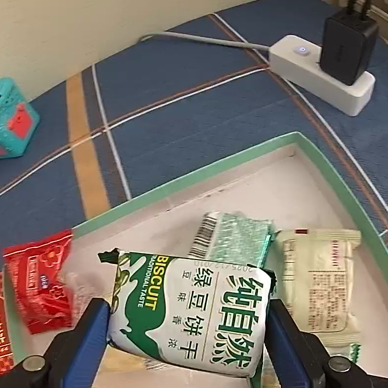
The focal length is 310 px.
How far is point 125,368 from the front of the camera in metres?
0.178

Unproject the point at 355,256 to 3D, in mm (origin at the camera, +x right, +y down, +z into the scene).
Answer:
(127, 46, 211)

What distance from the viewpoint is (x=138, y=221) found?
0.859ft

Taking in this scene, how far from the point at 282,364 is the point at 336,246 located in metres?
0.138

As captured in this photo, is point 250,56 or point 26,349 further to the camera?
point 250,56

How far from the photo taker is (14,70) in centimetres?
36.6

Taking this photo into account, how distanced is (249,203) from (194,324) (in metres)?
0.166

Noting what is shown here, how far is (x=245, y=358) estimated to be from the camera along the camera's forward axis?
0.301ft

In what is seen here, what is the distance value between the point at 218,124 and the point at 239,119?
0.022 meters

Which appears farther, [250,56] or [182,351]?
[250,56]

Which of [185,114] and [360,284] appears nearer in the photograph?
[360,284]

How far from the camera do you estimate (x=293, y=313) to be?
0.186 metres

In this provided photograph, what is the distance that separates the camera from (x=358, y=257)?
0.210 meters

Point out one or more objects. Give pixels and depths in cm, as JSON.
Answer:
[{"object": "green biscuit packet", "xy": [193, 311], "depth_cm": 10.1}, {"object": "cream packet", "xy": [320, 286], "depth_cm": 19.0}, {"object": "mint-green packet", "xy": [235, 238], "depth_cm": 21.1}]

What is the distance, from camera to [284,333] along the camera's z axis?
0.282 feet

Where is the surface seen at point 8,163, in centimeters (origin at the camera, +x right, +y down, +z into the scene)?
(-24.5, -4.5, 35.2)

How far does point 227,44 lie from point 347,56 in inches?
6.82

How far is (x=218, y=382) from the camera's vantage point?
188 millimetres
